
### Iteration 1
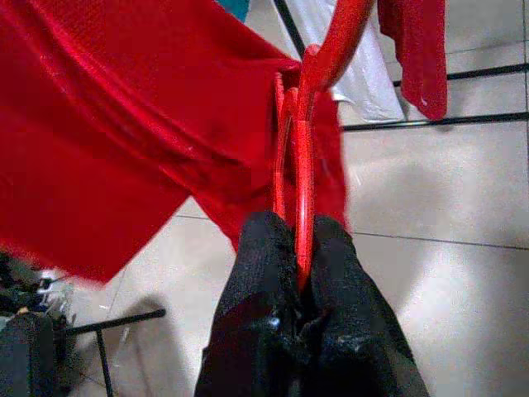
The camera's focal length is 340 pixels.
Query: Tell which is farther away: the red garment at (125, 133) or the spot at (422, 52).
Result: The spot at (422, 52)
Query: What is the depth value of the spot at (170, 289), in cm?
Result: About 97.2 centimetres
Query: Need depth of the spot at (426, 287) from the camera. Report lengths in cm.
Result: About 67.9 centimetres

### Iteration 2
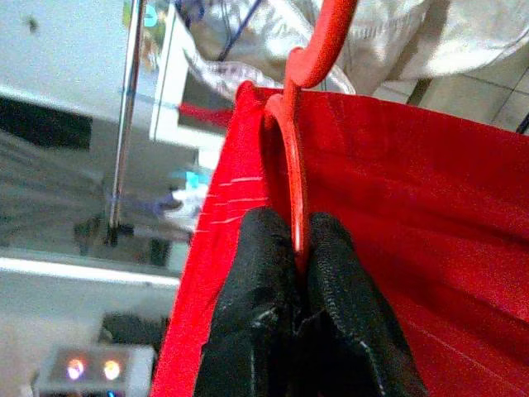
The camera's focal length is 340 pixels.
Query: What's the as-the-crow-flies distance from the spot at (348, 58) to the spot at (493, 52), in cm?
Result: About 23.2 centimetres
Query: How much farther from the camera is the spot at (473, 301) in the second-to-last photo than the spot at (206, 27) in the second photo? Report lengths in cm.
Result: 10.9 centimetres
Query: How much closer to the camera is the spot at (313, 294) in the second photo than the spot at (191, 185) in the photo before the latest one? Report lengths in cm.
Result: 8.8 centimetres
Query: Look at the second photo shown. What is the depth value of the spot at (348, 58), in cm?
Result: About 46.8 centimetres
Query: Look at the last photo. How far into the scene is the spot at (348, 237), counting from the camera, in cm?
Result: About 8.0 centimetres
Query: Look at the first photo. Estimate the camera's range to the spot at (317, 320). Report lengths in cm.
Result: About 6.1 centimetres
